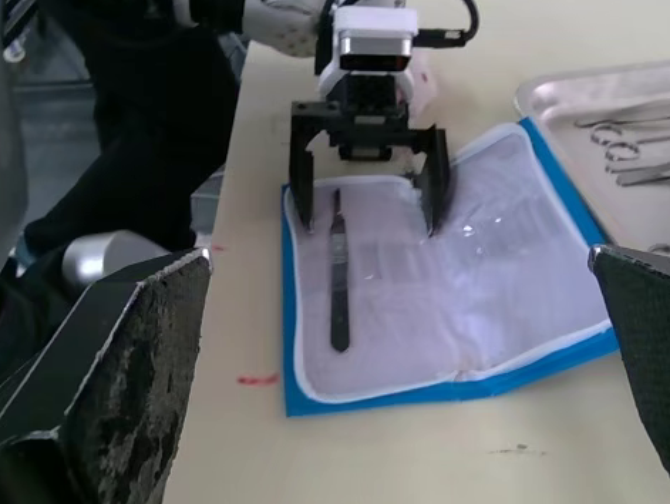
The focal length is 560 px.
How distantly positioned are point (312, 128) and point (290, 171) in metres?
0.03

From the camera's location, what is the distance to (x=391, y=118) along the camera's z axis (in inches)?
13.89

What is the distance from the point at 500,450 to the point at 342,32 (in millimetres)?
237

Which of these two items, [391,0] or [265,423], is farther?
[391,0]

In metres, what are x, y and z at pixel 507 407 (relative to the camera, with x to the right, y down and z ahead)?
(0.081, 0.073, 0.263)

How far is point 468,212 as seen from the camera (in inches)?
13.38

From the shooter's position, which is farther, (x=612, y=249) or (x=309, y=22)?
(x=309, y=22)

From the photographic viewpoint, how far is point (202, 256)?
4.00 inches

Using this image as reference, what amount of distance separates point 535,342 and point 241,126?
258 mm

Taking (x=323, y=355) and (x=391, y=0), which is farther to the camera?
(x=391, y=0)

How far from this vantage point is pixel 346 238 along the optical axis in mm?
332

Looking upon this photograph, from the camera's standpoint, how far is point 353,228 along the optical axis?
338 millimetres

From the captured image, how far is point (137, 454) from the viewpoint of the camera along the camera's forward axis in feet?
0.23

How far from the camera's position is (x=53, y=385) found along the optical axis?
0.06 metres

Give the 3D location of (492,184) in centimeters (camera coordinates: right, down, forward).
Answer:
(9.9, -4.3, 34.4)

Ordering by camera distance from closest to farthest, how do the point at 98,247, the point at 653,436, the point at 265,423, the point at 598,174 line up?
the point at 653,436
the point at 265,423
the point at 598,174
the point at 98,247

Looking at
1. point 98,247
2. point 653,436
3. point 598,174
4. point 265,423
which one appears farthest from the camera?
point 98,247

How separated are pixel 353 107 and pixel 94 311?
0.987 feet

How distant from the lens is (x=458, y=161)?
0.37 metres

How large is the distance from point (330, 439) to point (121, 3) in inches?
12.84

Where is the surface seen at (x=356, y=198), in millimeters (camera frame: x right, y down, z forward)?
(13, -34, 355)

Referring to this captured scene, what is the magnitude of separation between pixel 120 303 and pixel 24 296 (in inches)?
15.81

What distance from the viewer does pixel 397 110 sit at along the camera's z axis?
0.35 m
